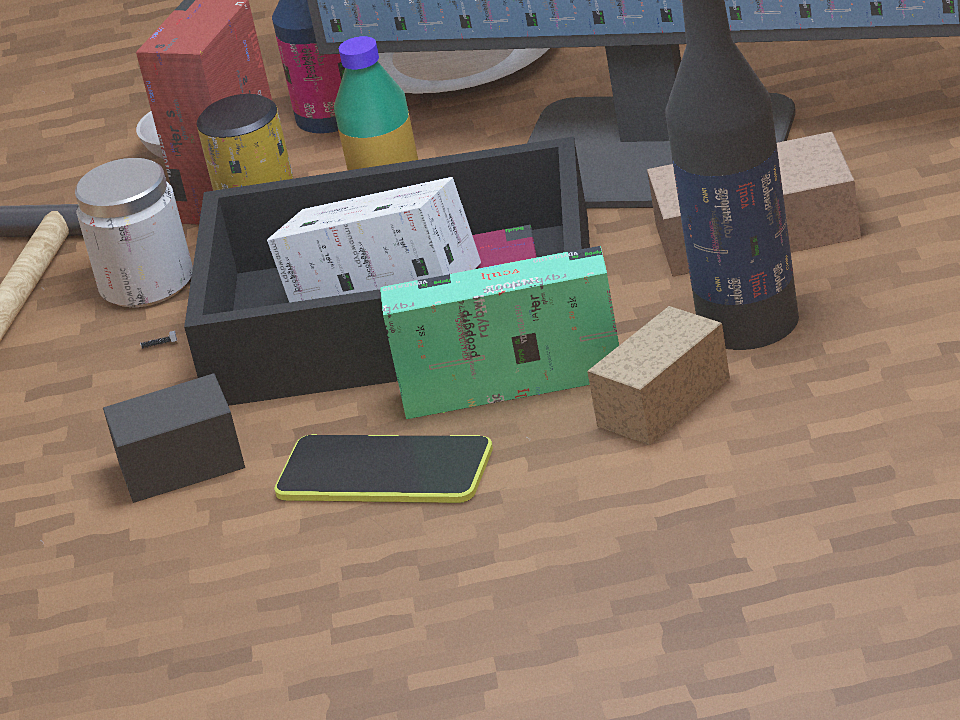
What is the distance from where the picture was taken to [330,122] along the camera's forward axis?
99.99 inches

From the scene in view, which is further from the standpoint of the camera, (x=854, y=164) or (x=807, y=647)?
(x=854, y=164)

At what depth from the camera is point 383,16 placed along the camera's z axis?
2.401 m

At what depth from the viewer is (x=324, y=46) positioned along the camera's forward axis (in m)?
2.433

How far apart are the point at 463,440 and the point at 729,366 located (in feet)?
0.674

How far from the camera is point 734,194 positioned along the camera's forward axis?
82.00 inches

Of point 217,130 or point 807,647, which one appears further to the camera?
point 217,130

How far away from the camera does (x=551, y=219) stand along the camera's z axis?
7.676ft

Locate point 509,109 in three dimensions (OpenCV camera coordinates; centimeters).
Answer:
(2.6, -21.7, 252.5)

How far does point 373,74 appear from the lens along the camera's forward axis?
90.74 inches

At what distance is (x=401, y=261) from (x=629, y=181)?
0.836 ft

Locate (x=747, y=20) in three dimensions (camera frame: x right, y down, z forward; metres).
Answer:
(0.213, -0.270, 2.318)

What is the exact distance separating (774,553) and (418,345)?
1.074 ft

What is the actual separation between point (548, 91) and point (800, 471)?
2.059 ft

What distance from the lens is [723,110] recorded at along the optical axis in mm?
2052

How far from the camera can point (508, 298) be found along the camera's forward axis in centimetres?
210.5

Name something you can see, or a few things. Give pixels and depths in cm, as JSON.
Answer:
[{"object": "bolt", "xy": [161, 341], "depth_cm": 229.5}]

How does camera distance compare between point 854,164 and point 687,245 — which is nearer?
point 687,245
